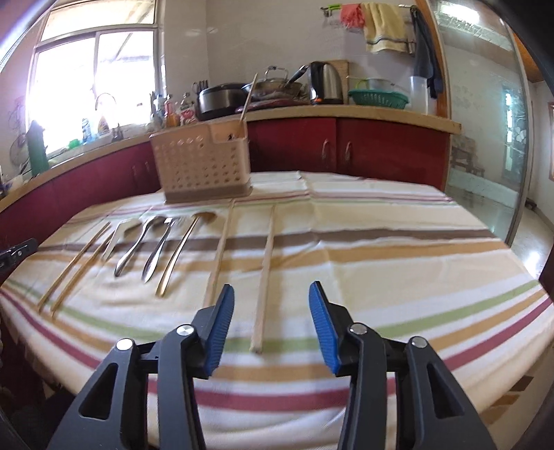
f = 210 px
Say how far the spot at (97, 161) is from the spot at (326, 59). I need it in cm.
Roughly 133.1 cm.
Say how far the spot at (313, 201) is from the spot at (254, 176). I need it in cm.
Roughly 28.9 cm.
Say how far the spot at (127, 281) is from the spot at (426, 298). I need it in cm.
Roughly 30.0 cm.
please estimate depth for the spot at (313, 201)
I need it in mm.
It's 336 mm away.
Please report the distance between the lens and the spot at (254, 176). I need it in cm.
That's 57.5 cm.
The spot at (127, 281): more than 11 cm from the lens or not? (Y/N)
Y.
